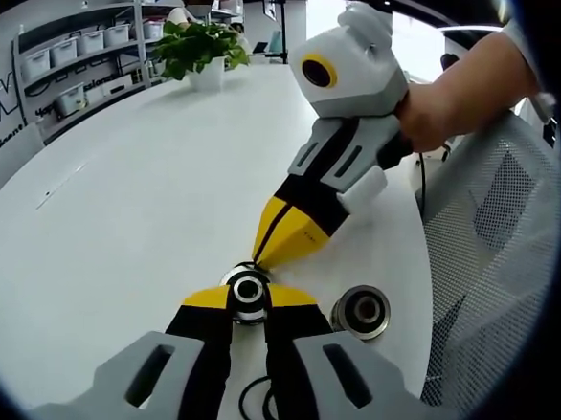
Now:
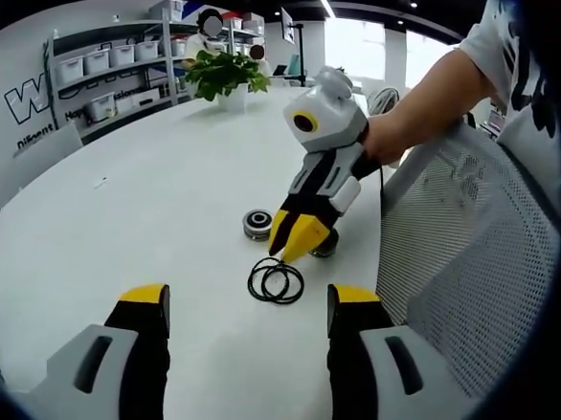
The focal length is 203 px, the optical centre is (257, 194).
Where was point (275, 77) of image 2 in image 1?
[254, 55]
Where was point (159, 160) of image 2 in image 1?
[109, 160]
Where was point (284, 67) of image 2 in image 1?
[265, 44]
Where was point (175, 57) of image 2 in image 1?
[148, 40]
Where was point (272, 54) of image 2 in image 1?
[251, 32]
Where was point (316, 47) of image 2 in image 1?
[297, 26]
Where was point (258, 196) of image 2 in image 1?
[243, 221]
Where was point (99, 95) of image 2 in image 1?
[68, 87]
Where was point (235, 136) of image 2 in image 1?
[208, 119]
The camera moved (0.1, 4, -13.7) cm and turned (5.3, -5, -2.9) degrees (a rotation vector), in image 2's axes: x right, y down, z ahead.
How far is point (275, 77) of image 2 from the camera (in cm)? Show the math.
Same point in image 1: (254, 55)
Lens distortion: too large to triangulate
Depth by eye ≈ 191.2 cm
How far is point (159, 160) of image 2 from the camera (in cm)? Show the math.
Same point in image 1: (109, 160)
Lens distortion: too large to triangulate
Depth by eye ≈ 47.2 cm
